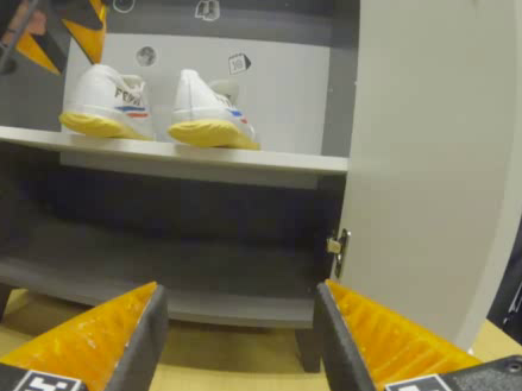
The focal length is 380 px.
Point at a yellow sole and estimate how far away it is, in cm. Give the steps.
Location: (208, 134)
Endpoints: (168, 131), (246, 135)
Apparent size = √((246 - 168)² + (135 - 131)²) = 78 px
Real size ≈ 8.4 cm
Depth = focal length × real size / apparent size = 380 × 8.4 / 78 = 40.9 cm
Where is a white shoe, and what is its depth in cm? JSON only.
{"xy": [108, 105], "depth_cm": 38.6}
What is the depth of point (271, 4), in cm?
67.3
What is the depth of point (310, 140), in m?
0.69
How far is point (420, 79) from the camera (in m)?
0.26
